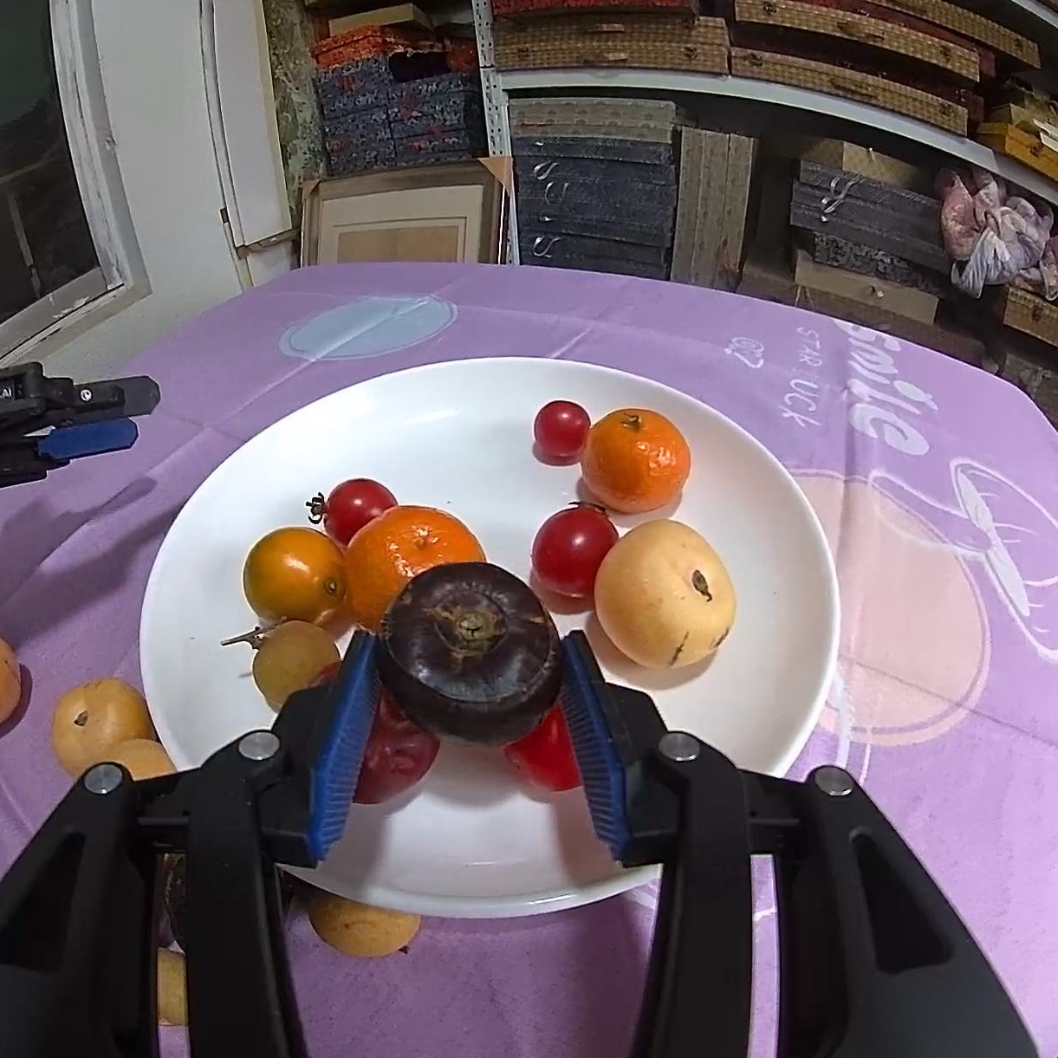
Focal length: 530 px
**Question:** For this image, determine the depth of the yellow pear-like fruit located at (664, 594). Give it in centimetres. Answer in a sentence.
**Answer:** The distance between the lens and the yellow pear-like fruit located at (664, 594) is 15cm.

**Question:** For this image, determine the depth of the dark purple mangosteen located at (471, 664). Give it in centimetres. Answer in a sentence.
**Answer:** The distance between the lens and the dark purple mangosteen located at (471, 664) is 11cm.

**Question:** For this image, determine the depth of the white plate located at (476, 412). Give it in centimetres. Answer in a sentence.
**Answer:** The distance between the lens and the white plate located at (476, 412) is 28cm.

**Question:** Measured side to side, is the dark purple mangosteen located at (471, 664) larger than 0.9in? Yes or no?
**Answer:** Yes.

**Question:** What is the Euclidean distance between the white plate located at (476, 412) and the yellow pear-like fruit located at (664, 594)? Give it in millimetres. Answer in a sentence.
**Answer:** From the white plate located at (476, 412) to the yellow pear-like fruit located at (664, 594) it is 163mm.

